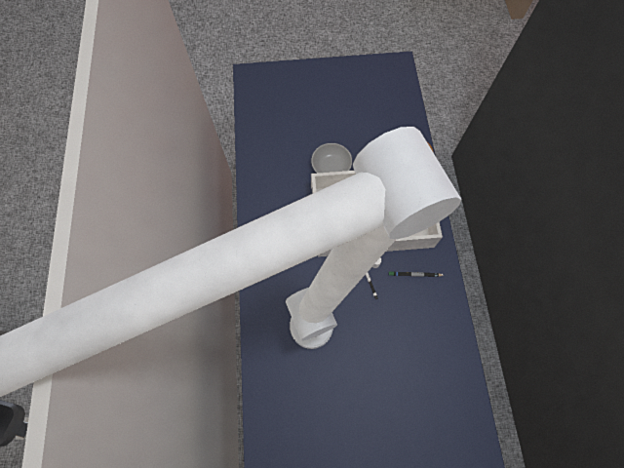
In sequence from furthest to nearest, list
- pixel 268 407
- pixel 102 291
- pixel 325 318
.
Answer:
pixel 268 407, pixel 325 318, pixel 102 291

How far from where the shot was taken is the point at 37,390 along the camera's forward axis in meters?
0.47

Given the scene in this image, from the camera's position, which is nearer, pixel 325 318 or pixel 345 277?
pixel 345 277

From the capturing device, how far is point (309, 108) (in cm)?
126.0

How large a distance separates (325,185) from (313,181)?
0.220 ft

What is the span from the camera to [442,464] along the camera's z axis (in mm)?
925

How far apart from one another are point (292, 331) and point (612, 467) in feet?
2.89

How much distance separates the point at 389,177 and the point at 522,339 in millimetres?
1323

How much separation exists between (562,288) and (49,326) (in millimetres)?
1258

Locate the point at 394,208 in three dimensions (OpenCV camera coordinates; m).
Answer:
(0.077, -0.024, 0.399)

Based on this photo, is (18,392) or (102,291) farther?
(18,392)

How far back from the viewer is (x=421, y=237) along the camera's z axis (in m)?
1.03

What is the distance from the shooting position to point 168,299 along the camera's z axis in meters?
0.42

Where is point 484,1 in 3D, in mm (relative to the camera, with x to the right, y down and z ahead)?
(941, -1271, 2342)

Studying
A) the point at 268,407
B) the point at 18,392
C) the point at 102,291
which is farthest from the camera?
the point at 18,392

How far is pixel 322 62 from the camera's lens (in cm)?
132.1

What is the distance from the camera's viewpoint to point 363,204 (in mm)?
407

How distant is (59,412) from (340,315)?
65.9cm

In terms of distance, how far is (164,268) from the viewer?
0.43 meters

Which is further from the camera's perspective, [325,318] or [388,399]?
[388,399]

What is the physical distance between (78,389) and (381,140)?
47.0cm

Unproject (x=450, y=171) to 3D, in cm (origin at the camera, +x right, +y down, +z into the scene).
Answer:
(63.7, -28.8, 196.4)

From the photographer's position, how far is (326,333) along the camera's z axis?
0.99 m
